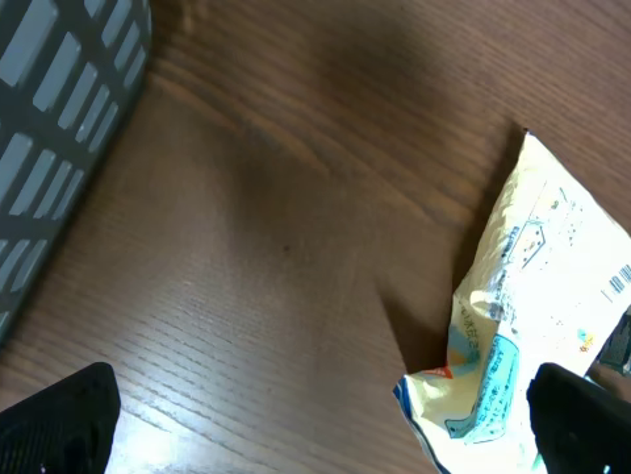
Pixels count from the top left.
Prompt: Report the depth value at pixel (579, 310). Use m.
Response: About 0.257 m from the camera.

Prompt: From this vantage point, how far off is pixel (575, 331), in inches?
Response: That's 10.2 in.

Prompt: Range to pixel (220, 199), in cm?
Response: Around 26.3 cm.

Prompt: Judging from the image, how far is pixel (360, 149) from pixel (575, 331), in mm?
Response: 175 mm

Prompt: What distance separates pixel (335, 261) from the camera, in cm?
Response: 27.3 cm or so.

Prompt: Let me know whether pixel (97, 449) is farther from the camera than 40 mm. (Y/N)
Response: Y.

